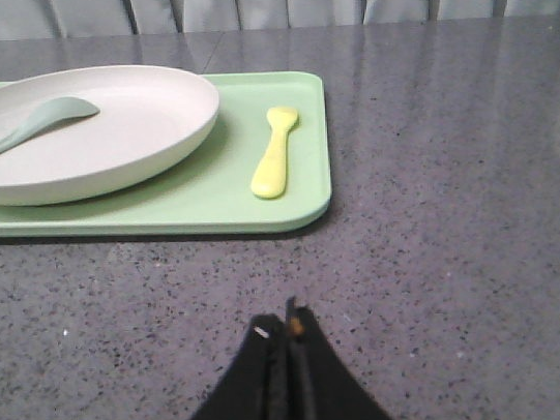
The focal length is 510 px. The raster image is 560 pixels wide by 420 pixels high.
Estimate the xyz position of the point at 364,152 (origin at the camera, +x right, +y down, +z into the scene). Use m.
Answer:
(0.063, -0.043, 0.380)

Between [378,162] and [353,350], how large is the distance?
175 mm

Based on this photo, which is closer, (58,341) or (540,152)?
(58,341)

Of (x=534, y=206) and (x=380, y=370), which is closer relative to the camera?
(x=380, y=370)

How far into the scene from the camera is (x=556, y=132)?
389 millimetres

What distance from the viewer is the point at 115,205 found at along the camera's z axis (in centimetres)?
33.1

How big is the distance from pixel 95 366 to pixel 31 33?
2.182 feet

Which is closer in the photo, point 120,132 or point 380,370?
point 380,370

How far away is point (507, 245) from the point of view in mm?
278

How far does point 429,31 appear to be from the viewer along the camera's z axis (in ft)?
2.148

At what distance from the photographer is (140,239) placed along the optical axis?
11.84 inches

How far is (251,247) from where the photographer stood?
288mm

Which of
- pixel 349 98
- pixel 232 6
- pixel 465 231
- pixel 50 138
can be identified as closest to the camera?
pixel 465 231

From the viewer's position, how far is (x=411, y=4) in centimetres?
69.3

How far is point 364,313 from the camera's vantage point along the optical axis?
24.0 cm

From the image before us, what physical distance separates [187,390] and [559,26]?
2.136 feet

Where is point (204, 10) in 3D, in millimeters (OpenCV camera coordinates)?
(-105, -275, 709)

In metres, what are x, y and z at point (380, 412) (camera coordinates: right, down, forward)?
(0.015, 0.030, 0.075)

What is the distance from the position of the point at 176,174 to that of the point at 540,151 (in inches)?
10.19

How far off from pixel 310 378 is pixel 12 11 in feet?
2.623

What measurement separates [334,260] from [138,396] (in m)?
0.120

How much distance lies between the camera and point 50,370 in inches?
8.71

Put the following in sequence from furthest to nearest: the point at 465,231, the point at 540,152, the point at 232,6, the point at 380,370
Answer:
the point at 232,6 > the point at 540,152 > the point at 465,231 > the point at 380,370
